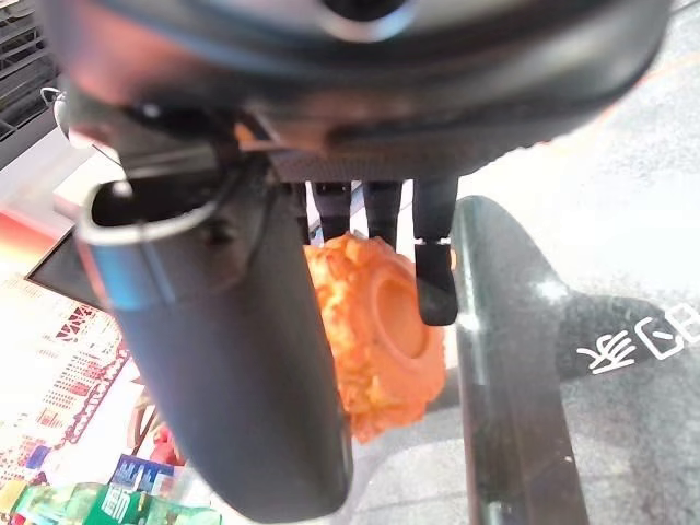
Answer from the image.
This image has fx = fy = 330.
viewer distance to the point at (178, 284) (millimetres) = 45
distance camera to the point at (265, 482) (millimetres) = 66
the point at (654, 487) / the point at (176, 19) distance (millimetres) = 184
depth diff the point at (654, 487) - the point at (176, 19) (millimetres) = 79
